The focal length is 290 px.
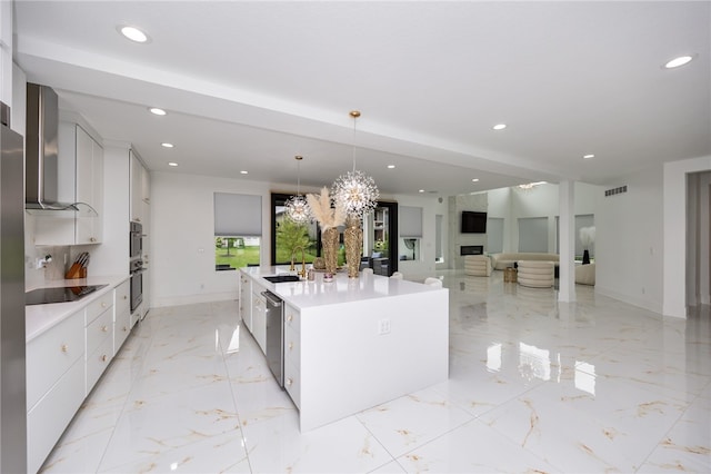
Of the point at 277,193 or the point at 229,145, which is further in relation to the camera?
the point at 277,193

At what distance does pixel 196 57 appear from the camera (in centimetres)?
207

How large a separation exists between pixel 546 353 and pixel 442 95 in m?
3.06

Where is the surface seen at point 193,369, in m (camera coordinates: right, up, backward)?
(-1.65, -1.35, -2.97)

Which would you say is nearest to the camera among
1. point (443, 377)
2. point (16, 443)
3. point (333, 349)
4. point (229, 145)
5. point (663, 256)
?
point (16, 443)

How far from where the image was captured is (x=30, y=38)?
185cm

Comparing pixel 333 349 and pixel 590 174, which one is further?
pixel 590 174

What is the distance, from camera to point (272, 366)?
270 centimetres

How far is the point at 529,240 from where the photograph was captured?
41.0ft

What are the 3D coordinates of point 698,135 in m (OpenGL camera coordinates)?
(4.24, 1.26, -3.61)

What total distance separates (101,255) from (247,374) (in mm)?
2586

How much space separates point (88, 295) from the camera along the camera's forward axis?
95.5 inches

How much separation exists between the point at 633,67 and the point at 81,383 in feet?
15.5

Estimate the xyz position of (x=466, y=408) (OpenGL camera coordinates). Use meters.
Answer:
(0.86, -1.34, -2.27)

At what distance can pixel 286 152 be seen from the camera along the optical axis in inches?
176

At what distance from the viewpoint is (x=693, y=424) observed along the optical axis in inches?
82.1

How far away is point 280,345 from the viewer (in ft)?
8.02

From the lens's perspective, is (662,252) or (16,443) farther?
(662,252)

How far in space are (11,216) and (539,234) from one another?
46.5ft

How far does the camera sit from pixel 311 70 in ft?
7.34

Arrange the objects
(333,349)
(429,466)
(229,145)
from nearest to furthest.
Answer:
(429,466)
(333,349)
(229,145)

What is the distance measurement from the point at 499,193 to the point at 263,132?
1184 centimetres

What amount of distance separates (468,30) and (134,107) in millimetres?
3082
